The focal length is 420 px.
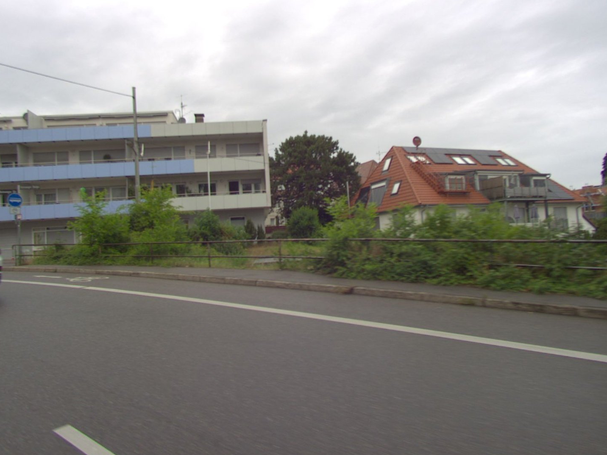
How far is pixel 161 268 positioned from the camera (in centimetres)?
1400

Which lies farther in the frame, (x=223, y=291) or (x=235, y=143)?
(x=235, y=143)

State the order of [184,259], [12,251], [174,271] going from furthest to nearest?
[184,259]
[174,271]
[12,251]

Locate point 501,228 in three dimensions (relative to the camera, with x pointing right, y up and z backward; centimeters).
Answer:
(424, -1, -937)

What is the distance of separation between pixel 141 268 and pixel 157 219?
129 inches

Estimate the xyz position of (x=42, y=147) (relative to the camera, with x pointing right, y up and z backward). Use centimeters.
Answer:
(-1984, 592, -3086)

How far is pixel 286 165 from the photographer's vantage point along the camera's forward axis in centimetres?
4711

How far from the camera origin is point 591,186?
7928 cm

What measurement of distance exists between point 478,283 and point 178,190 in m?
32.8

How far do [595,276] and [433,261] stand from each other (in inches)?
106

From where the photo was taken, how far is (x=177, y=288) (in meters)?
10.1

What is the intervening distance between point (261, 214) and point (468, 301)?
26.6 meters

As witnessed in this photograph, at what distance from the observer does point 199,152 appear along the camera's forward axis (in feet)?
108

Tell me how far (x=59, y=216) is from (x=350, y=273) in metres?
27.2

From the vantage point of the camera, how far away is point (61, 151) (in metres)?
31.3

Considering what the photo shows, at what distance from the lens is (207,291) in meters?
9.52

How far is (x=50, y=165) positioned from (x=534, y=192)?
3979cm

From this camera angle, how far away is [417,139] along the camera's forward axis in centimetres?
4353

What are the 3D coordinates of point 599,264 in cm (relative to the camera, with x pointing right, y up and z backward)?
(532, -66, -798)

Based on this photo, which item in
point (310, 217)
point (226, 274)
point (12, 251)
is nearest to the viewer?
point (12, 251)

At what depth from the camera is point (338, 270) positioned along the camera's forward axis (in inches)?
421

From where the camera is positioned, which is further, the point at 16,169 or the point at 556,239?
the point at 16,169

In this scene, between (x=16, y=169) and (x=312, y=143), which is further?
(x=312, y=143)
